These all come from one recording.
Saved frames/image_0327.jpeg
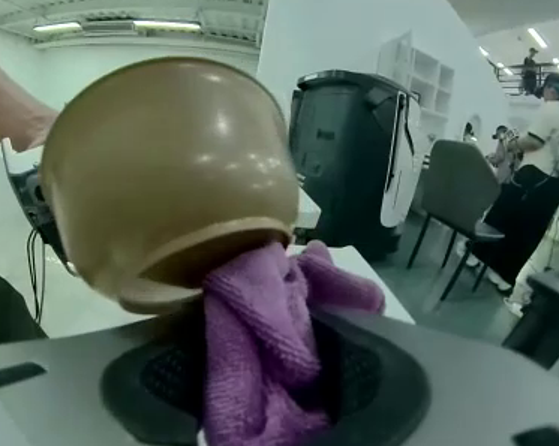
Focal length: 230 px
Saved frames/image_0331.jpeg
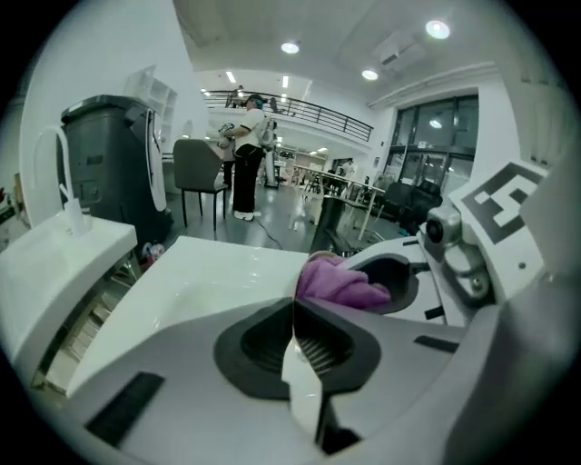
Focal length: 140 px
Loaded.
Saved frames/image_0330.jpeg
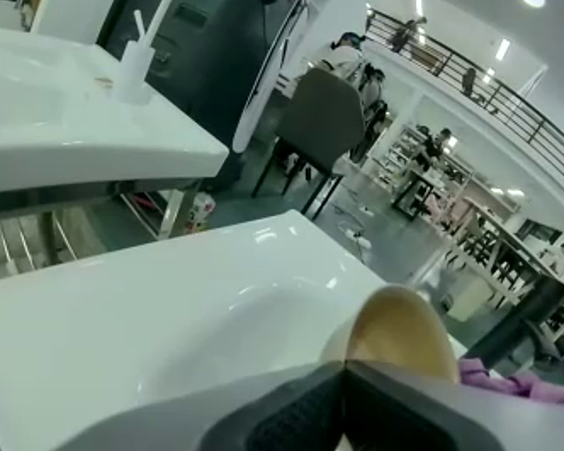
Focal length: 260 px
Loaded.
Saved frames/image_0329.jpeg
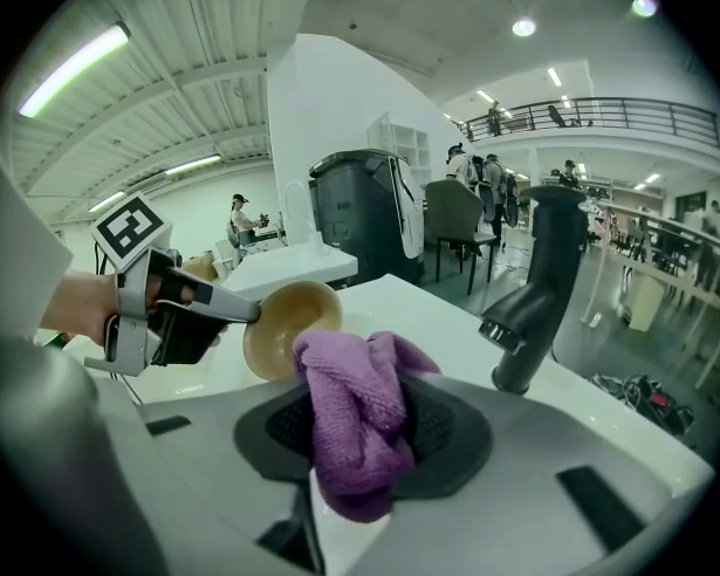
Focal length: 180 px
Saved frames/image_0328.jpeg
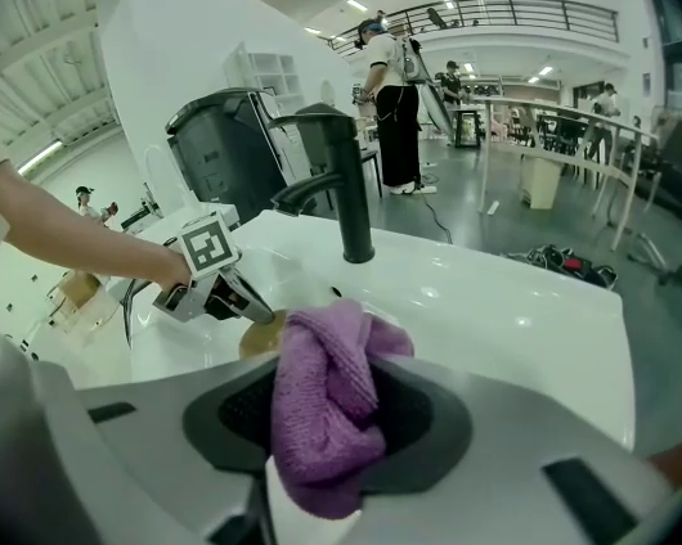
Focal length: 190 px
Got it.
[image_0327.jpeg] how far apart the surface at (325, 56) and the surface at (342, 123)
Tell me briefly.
About 127 centimeters apart.
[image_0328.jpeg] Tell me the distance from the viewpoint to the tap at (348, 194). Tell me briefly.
Its depth is about 21 centimeters.
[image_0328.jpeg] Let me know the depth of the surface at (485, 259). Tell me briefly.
The depth is 22 centimeters.
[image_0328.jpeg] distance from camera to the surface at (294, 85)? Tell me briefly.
Approximately 184 centimeters.
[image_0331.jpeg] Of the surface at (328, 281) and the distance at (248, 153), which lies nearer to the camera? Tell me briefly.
It looks like the surface at (328, 281) is nearer.
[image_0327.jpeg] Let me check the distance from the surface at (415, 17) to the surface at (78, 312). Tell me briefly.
Just about 325 centimeters.
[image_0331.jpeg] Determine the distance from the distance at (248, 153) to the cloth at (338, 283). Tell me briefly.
148 centimeters
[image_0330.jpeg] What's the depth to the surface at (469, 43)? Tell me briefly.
I'd say 374 centimeters.
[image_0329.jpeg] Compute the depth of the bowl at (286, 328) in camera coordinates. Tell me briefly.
Approximately 21 centimeters.
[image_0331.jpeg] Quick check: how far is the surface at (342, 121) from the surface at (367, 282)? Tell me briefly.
~631 centimeters
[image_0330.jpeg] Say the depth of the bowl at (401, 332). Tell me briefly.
I'd estimate 15 centimeters.
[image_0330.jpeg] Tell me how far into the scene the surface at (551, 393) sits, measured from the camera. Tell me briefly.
It's 10 centimeters away.
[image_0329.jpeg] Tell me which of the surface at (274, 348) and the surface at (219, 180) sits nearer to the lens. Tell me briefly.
The surface at (274, 348).
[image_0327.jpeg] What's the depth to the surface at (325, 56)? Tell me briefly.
Approximately 169 centimeters.
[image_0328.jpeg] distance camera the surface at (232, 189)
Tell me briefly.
Looks like 95 centimeters.
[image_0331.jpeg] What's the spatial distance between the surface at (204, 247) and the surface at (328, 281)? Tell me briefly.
About 31 centimeters.
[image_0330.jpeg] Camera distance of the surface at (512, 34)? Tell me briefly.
Estimated at 309 centimeters.
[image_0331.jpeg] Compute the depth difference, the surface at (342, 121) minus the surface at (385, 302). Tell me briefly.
421 centimeters more distance.
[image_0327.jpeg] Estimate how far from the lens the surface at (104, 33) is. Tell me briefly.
It's 250 centimeters away.
